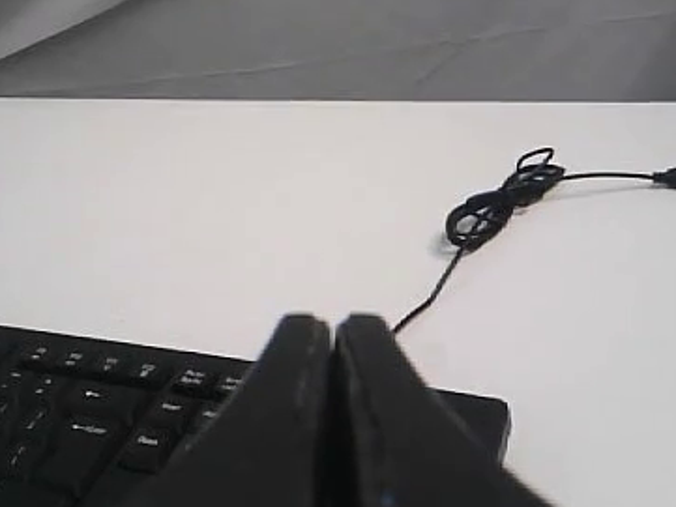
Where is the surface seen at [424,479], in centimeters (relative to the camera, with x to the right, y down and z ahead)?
(0.7, 1.8, 7.7)

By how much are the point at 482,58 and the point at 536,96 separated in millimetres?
81

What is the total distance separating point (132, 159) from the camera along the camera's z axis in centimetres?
66.2

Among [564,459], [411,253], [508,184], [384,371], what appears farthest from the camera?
[508,184]

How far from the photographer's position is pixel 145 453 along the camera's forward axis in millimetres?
366

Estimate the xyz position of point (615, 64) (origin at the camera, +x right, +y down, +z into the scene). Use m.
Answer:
(0.328, -0.224, 1.086)

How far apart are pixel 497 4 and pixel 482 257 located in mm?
652

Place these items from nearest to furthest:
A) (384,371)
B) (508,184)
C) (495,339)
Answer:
(384,371) < (495,339) < (508,184)

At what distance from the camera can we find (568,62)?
1099 millimetres

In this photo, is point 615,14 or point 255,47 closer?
point 615,14

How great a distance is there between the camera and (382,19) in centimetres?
111.7

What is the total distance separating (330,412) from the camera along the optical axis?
4.02 inches

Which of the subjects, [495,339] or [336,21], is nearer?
[495,339]

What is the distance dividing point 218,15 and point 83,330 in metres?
0.736

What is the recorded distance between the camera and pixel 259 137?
67.4 centimetres

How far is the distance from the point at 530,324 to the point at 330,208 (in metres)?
0.164

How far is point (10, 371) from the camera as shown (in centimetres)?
42.1

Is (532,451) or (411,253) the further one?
(411,253)

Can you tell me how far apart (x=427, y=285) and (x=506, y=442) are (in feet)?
0.448

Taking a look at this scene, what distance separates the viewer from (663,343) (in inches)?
17.37

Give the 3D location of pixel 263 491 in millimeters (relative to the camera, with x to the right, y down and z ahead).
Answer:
(-6, 19, 75)

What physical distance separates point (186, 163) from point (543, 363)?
31.5 centimetres

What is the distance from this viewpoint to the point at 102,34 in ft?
3.826
